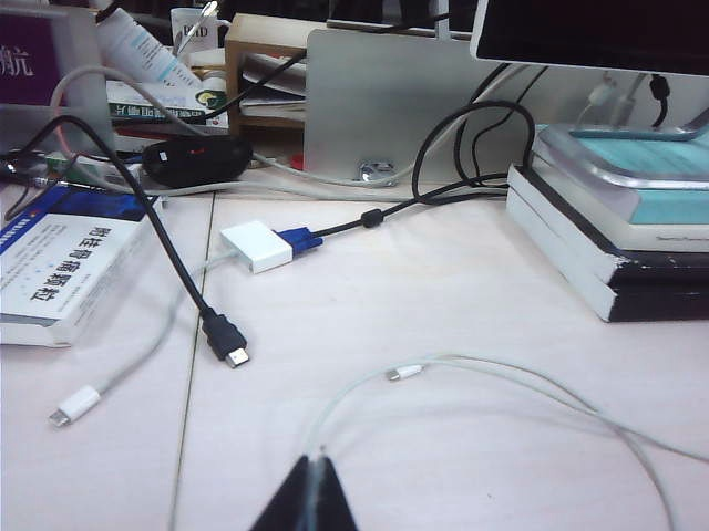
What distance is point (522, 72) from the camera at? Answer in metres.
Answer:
0.531 metres or so.
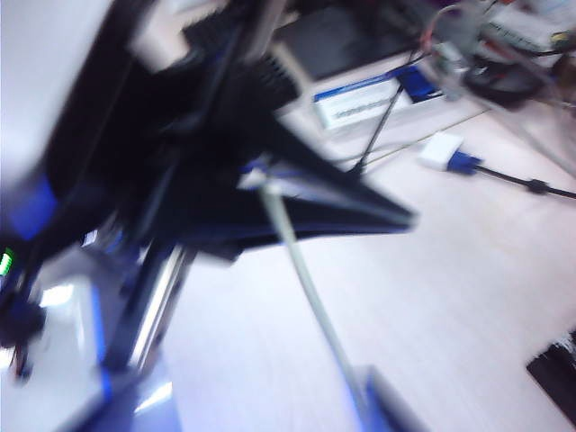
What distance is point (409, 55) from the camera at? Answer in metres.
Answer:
0.755 metres or so.
